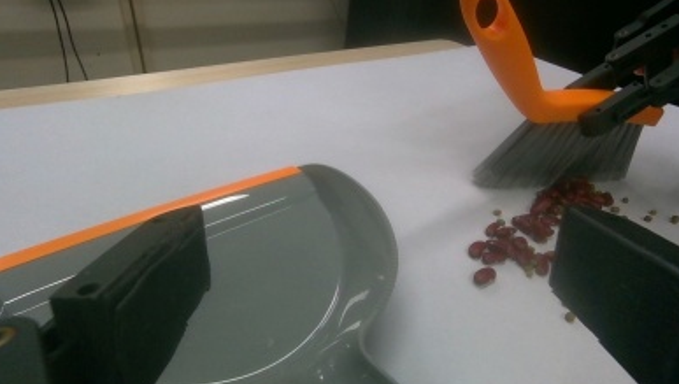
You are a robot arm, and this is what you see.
| dist the point at x=260, y=195 to the small brush near x=551, y=118 | 20 centimetres |
| the point at x=513, y=230 distance to camera | 25 centimetres |
| distance from camera to the small brush near x=551, y=118 | 26 centimetres |
